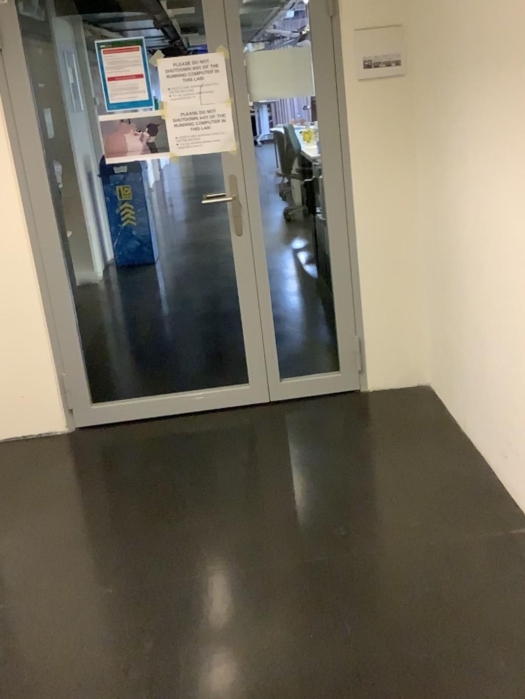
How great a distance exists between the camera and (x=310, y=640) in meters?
2.34

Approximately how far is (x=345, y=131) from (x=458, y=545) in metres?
1.91

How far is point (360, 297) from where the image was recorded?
3.87m

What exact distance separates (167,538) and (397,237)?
1771 millimetres

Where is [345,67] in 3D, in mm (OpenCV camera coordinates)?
(369, -1266, 3537)

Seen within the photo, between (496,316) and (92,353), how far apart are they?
2.01 m

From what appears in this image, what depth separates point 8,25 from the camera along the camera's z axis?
3.38 meters

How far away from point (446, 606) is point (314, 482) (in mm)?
912

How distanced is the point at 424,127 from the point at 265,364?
1362mm

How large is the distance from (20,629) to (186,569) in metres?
0.54

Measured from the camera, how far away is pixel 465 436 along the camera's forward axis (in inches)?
134

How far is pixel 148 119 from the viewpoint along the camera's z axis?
3.58m

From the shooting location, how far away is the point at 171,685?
2.23m

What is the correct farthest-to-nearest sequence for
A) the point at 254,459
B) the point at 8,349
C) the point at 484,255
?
the point at 8,349 → the point at 254,459 → the point at 484,255

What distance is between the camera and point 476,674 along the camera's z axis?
2.13 m

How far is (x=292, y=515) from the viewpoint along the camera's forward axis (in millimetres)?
3000

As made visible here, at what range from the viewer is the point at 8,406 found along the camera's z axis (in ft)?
12.9

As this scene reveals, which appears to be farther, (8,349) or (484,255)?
(8,349)

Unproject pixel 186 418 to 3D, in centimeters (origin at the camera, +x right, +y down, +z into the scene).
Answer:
(-37, 33, 397)

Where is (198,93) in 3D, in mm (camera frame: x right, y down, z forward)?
(-288, -1140, 3546)

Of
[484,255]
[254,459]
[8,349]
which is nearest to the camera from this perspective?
[484,255]

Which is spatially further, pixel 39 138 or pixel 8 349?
pixel 8 349
